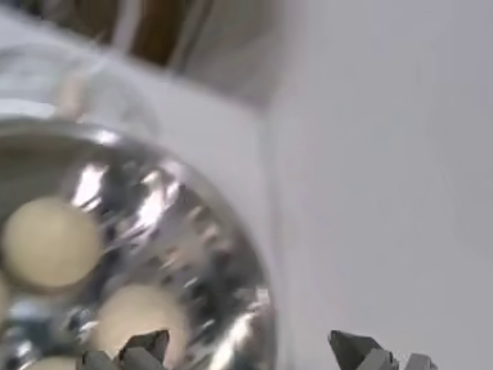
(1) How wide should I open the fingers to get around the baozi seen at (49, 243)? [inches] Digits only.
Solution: 2.9
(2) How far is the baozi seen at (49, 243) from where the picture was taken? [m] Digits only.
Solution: 0.322
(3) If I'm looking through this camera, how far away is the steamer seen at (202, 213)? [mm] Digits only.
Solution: 382
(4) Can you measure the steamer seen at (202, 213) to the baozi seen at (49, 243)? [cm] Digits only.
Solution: 13.1
